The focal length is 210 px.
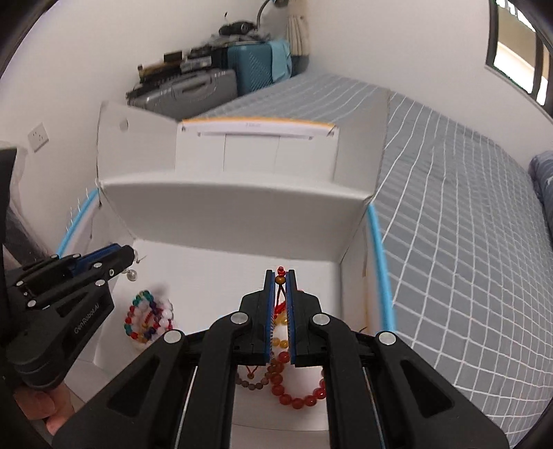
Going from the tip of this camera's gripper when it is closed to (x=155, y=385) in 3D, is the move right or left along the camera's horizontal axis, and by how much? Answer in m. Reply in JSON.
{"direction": "left", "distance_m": 0.039}

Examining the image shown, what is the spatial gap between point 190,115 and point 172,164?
430mm

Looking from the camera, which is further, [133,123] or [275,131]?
[275,131]

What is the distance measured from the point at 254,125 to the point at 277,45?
0.819 metres

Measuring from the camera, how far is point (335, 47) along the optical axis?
841mm

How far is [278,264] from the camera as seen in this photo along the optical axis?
28.0 centimetres

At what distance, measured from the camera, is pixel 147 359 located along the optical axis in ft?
0.166

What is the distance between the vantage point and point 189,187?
202 millimetres

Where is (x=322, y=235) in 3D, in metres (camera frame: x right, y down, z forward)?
(0.046, 0.011, 0.240)

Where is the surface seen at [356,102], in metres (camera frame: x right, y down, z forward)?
(0.312, -0.523, 0.759)

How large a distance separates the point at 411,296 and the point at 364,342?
0.237 meters

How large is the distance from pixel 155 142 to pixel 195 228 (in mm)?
216

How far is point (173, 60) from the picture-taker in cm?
60.1

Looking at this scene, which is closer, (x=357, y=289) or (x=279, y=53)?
(x=357, y=289)

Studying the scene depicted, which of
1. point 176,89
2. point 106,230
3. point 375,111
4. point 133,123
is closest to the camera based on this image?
point 375,111

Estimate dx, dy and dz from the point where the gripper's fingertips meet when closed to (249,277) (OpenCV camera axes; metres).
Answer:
(-0.044, 0.031, 0.137)

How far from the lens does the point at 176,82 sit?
610mm

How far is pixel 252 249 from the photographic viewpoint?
277 mm

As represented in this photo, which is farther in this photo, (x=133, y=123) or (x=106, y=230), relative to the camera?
(x=133, y=123)

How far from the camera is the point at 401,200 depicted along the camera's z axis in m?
0.388

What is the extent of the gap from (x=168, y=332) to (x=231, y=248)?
217 millimetres

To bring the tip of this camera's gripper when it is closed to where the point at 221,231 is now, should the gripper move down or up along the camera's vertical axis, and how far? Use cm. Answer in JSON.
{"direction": "up", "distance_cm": 2.9}

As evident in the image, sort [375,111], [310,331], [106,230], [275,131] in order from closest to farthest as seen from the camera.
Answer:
[310,331] < [375,111] < [106,230] < [275,131]

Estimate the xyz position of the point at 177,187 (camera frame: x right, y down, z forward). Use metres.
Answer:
(-0.111, -0.040, 0.203)

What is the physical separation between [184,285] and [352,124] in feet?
1.121

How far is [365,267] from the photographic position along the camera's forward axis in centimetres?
17.9

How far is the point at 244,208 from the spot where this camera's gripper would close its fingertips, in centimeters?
11.2
